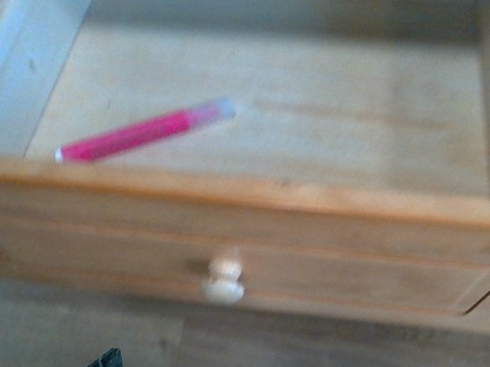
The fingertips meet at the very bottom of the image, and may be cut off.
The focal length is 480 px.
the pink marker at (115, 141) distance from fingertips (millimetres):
287
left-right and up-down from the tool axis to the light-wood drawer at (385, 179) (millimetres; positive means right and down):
[70, 50]
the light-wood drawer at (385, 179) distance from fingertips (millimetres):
249
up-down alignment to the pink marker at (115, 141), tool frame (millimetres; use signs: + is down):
30
